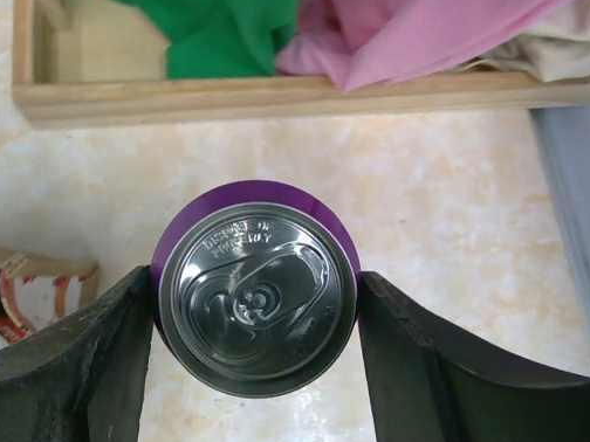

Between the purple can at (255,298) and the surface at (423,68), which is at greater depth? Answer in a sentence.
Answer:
Between the purple can at (255,298) and the surface at (423,68), the object deeper in the scene is the surface at (423,68).
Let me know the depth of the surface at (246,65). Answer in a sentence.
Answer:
Seen from the camera, the surface at (246,65) lies at a depth of 0.395 m.
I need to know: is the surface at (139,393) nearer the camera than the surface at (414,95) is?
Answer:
yes
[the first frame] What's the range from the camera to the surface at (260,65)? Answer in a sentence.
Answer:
The surface at (260,65) is at a depth of 0.390 m.
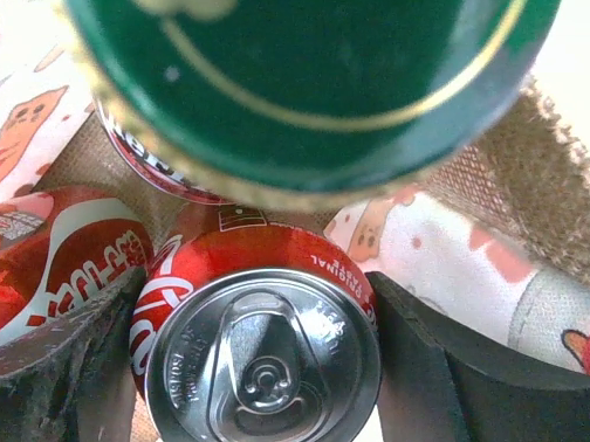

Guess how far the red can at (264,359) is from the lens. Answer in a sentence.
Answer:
Looking through the camera, the red can at (264,359) is about 0.102 m away.
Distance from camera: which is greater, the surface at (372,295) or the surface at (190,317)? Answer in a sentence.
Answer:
As for the surface at (372,295) and the surface at (190,317), the farther away is the surface at (372,295).
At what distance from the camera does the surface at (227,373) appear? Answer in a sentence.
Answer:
The z-distance from the camera to the surface at (227,373) is 0.101 m.
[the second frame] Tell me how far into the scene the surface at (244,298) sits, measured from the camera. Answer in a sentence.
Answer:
The picture puts the surface at (244,298) at a depth of 0.100 m.
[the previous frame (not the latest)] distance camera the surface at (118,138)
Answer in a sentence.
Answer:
The camera's distance to the surface at (118,138) comes out to 0.404 m.
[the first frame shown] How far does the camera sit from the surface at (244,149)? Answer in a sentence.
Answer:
From the look of it, the surface at (244,149) is 0.427 m from the camera.
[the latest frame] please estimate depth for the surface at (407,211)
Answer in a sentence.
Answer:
The camera's distance to the surface at (407,211) comes out to 0.155 m.
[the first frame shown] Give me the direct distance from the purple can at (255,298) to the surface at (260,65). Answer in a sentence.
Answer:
Taking depth into account, the purple can at (255,298) and the surface at (260,65) are 0.306 m apart.
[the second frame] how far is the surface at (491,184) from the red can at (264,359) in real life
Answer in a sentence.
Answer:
In the real scene, the red can at (264,359) and the surface at (491,184) are separated by 0.062 m, point to point.
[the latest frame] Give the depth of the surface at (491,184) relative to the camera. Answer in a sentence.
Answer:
From where the picture was taken, the surface at (491,184) is about 0.100 m away.
